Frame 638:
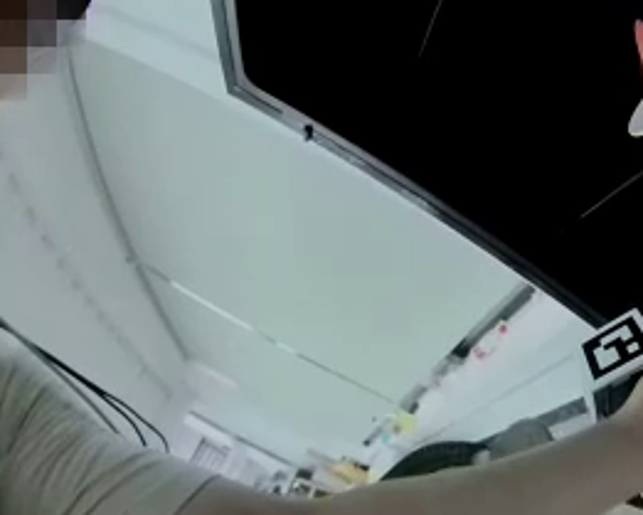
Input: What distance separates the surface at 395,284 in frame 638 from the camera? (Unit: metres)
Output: 1.38 metres
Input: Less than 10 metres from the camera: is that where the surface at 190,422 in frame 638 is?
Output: Yes
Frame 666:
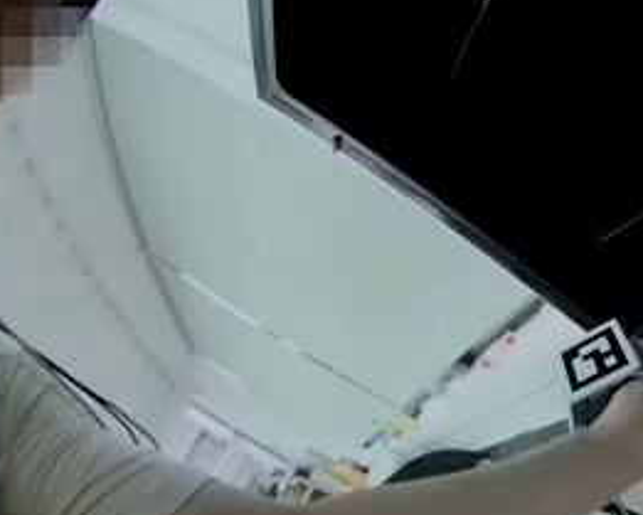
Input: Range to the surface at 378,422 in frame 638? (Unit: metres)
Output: 2.52 metres
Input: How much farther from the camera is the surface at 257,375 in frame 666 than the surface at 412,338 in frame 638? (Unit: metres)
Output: 1.58 metres
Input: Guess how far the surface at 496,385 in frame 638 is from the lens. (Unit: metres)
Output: 1.16 metres
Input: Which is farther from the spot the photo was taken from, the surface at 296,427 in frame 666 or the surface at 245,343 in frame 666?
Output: The surface at 296,427 in frame 666
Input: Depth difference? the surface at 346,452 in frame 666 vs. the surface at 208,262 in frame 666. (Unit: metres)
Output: 1.20 metres
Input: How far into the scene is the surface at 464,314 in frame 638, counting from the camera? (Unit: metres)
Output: 1.30 metres
